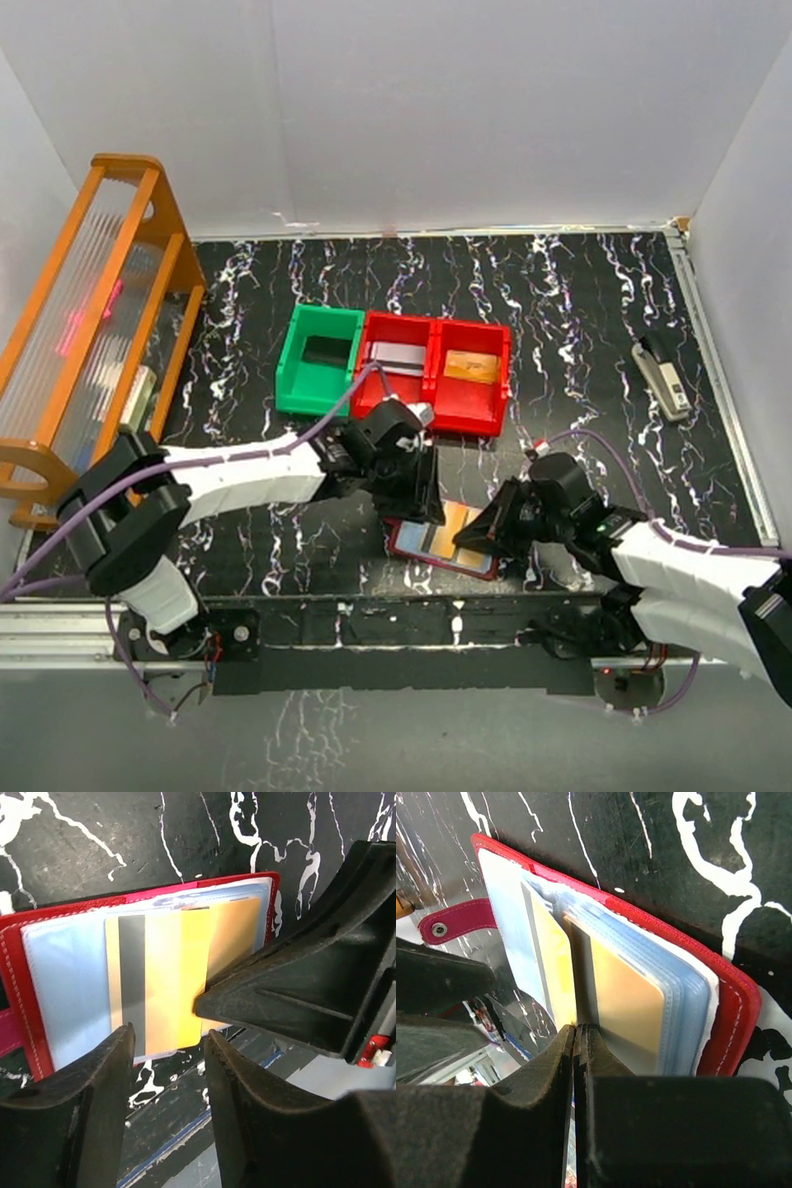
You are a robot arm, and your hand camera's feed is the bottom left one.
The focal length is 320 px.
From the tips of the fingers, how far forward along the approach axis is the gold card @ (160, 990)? 3.0 centimetres
